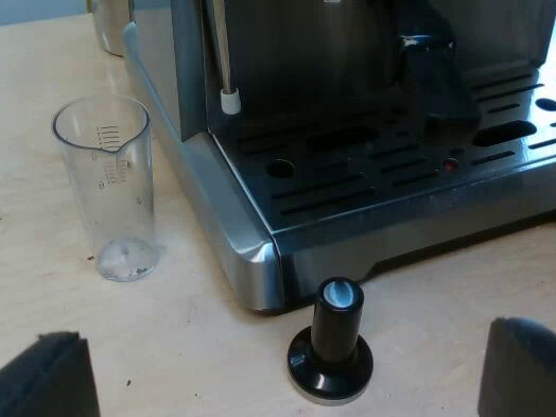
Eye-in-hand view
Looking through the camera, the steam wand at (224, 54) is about four hundred millimetres away.
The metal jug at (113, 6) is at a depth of six hundred millimetres.
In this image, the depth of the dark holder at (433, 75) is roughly two hundred fifty millimetres.
